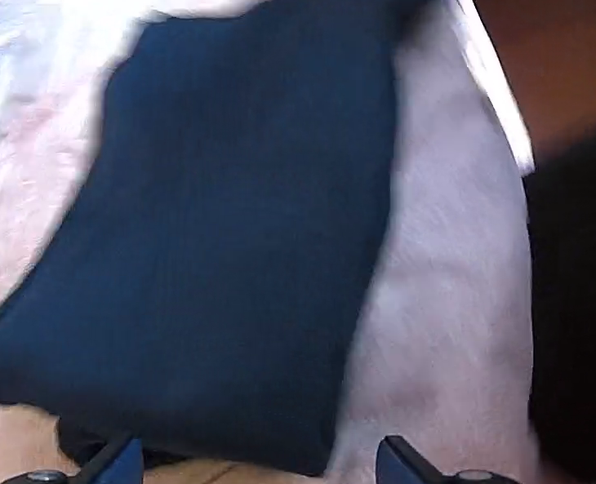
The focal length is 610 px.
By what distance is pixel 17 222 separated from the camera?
0.431 meters

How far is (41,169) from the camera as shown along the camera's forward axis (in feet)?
1.460

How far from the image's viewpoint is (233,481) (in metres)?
0.209

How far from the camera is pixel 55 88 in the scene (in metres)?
0.513

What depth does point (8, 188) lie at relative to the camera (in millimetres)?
475

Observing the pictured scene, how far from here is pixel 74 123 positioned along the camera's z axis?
1.473 feet
